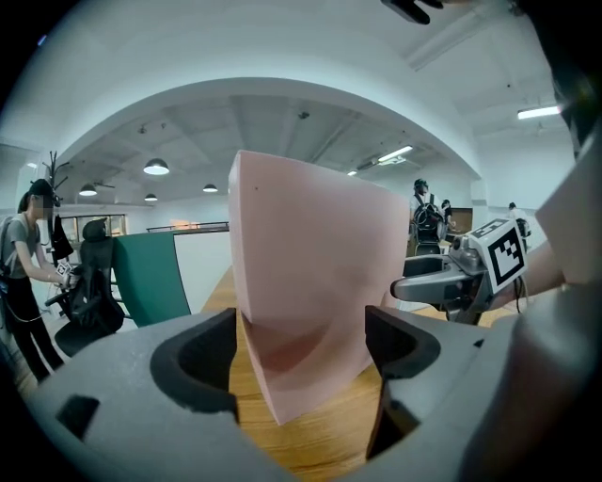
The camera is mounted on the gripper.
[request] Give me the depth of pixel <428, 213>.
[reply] 1.23 metres.
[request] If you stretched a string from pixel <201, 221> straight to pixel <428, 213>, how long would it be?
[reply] 7.01 metres.
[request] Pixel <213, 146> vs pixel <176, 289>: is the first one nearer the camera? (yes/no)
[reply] No.
